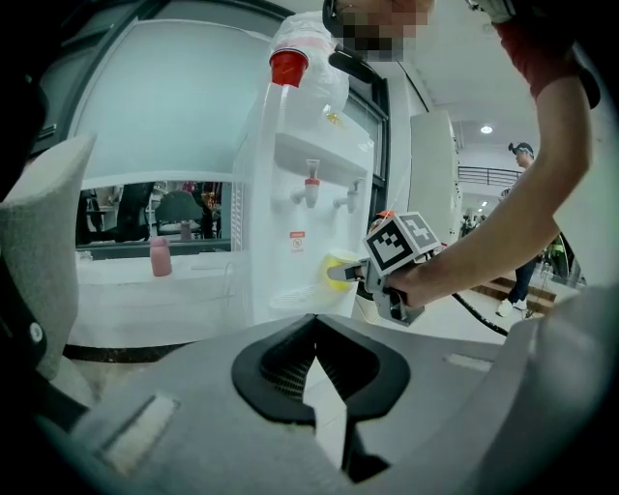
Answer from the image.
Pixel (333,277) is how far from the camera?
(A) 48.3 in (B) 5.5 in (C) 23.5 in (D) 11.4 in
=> D
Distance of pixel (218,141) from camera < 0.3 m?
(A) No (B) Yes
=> A
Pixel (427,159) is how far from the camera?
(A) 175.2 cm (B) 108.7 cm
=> B
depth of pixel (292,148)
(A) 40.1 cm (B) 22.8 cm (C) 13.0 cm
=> B
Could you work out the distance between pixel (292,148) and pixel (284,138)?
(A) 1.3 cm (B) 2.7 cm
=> B
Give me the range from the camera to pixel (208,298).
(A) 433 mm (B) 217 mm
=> A
